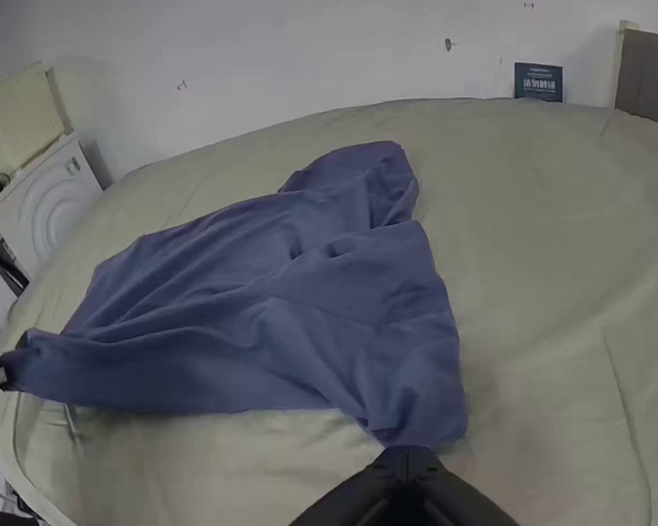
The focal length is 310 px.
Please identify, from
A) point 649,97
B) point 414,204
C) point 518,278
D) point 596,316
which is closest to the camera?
point 596,316

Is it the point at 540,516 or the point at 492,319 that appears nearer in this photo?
the point at 540,516

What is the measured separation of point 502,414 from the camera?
17.5cm

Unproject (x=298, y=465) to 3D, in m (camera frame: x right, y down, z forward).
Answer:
(-0.029, 0.140, 0.193)

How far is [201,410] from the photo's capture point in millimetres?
244

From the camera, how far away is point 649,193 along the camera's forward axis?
288 mm

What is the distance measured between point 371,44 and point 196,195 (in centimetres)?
72.8

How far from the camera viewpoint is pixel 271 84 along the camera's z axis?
3.404 feet

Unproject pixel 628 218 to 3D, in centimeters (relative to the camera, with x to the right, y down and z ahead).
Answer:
(36.7, -7.7, 27.1)

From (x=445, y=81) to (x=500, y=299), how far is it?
955 millimetres

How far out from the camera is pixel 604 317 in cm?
19.7

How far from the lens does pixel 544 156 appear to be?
432mm

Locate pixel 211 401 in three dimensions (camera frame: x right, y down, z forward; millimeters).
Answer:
(-105, 111, 243)

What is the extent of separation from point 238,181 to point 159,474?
54.9 centimetres

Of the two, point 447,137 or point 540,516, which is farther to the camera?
point 447,137

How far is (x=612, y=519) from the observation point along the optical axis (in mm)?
91

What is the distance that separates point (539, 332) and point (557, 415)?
74 mm

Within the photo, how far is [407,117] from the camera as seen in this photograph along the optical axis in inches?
28.86

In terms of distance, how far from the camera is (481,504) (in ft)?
0.179

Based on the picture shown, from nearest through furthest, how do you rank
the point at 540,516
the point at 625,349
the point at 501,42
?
the point at 540,516 → the point at 625,349 → the point at 501,42

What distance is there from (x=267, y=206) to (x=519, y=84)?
0.989 metres

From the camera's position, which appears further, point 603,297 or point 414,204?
point 414,204
